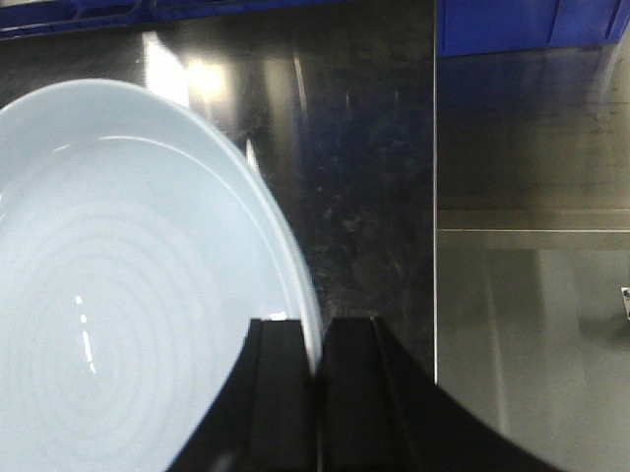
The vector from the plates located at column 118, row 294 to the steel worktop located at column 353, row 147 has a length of 23 centimeters.
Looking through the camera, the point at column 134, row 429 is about 16 centimeters away.
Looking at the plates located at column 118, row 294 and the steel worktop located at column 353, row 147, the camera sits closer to the plates.
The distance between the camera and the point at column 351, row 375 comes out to 9 centimeters.
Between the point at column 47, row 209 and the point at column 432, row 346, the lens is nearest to the point at column 47, row 209.
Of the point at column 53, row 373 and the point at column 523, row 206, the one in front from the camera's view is the point at column 53, row 373.
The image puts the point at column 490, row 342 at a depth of 103 centimeters.
